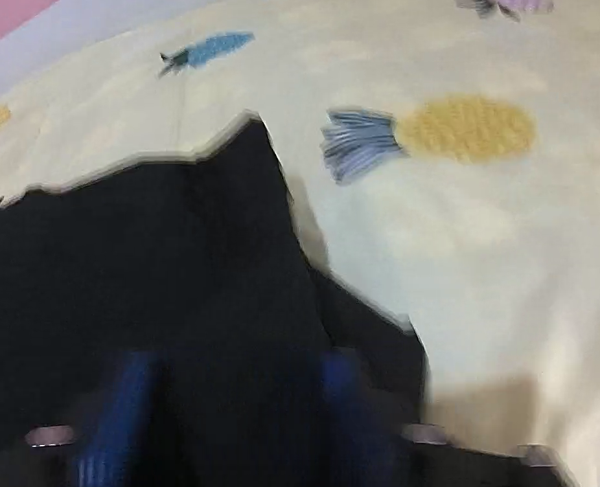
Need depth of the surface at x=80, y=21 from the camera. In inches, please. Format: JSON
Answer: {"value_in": 26.2}
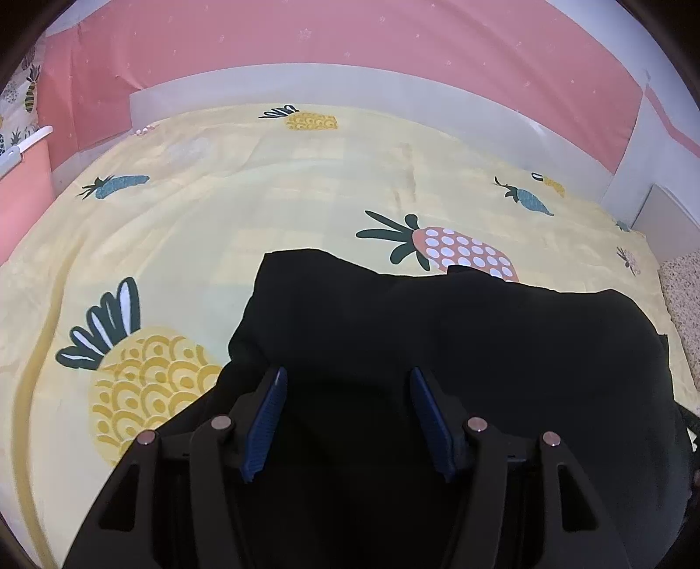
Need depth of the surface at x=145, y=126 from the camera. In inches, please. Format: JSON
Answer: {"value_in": 19.5}
